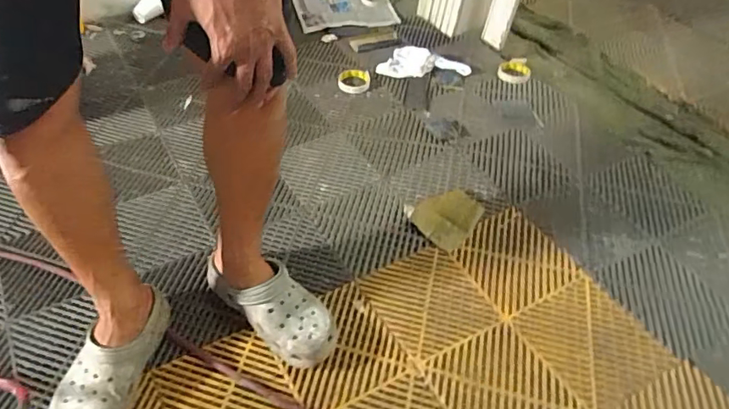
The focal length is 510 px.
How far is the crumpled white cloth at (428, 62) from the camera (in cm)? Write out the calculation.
Opposite edges: (374, 71), (471, 68)
True size ≈ 27.3 cm
Size in pixels = √((471 − 374)² + (71 − 68)²) = 97 px
Depth = focal length × true size / size in pixels = 510 × 27.3 / 97 = 143.5 cm
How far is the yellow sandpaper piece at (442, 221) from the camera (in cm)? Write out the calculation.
Opposite edges: (418, 201), (466, 240)
True size ≈ 13.1 cm
Size in pixels = √((466 − 418)² + (240 − 201)²) = 62 px
Depth = focal length × true size / size in pixels = 510 × 13.1 / 62 = 107.8 cm
